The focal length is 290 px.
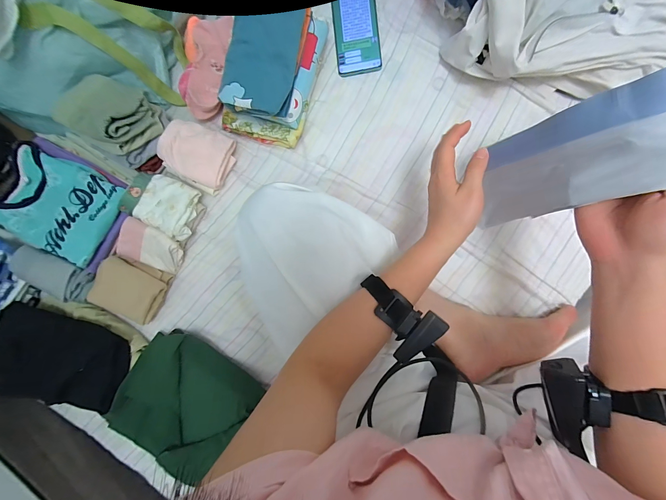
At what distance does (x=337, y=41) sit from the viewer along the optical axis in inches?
19.31

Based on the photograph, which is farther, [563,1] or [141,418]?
[141,418]

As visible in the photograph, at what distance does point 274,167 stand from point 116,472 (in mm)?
621

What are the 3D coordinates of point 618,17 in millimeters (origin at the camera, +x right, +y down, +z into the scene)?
(377, -305, 379)

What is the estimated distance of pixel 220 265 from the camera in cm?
51.8

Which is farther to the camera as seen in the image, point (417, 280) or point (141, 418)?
point (141, 418)

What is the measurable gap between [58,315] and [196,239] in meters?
0.287

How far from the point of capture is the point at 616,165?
248 millimetres

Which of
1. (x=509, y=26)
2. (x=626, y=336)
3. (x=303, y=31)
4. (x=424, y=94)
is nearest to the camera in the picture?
(x=626, y=336)

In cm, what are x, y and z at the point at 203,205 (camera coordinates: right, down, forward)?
(-23.1, -7.9, 51.3)

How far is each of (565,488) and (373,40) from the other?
1.954 ft

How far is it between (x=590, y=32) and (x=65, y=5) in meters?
0.719

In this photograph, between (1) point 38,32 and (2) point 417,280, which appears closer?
(2) point 417,280

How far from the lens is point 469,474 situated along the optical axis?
0.219 metres

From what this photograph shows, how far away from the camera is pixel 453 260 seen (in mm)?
479

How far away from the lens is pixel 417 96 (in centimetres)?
47.8

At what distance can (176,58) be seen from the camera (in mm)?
516

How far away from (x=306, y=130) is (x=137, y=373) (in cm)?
50.9

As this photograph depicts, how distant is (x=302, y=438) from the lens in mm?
263

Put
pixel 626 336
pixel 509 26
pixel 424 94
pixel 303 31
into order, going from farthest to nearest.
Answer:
pixel 424 94
pixel 303 31
pixel 509 26
pixel 626 336

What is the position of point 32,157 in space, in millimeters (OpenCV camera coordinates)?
(-493, -152, 474)

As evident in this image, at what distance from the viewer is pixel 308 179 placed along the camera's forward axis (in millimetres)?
497

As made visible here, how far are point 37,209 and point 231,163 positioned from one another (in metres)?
0.346
